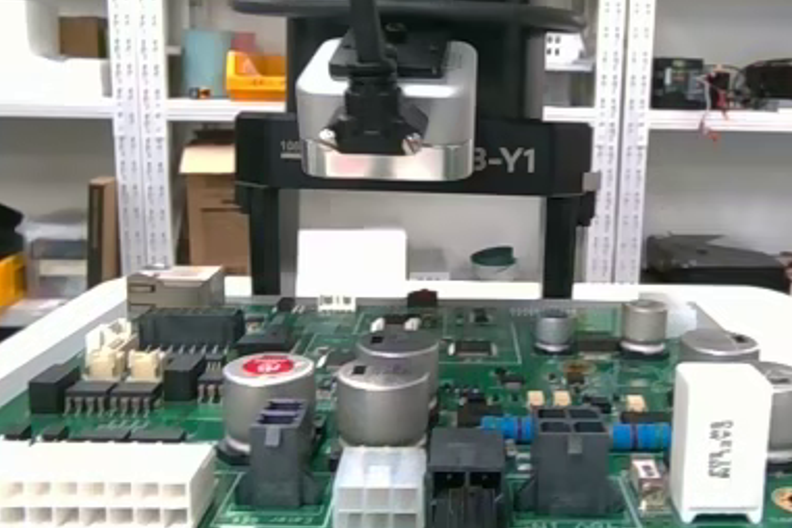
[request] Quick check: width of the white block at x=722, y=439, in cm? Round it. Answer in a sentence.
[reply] The true width of the white block at x=722, y=439 is 2 cm.
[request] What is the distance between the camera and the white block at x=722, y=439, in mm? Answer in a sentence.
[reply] In camera coordinates, the white block at x=722, y=439 has a depth of 153 mm.
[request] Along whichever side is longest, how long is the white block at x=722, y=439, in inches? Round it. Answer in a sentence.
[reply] The estimated length of the white block at x=722, y=439 is 1 in.
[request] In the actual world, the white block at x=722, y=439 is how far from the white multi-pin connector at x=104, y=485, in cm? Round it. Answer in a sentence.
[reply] The actual distance between the white block at x=722, y=439 and the white multi-pin connector at x=104, y=485 is close to 11 cm.
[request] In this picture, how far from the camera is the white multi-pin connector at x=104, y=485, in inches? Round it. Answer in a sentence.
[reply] The white multi-pin connector at x=104, y=485 lies at roughly 5 in from the camera.
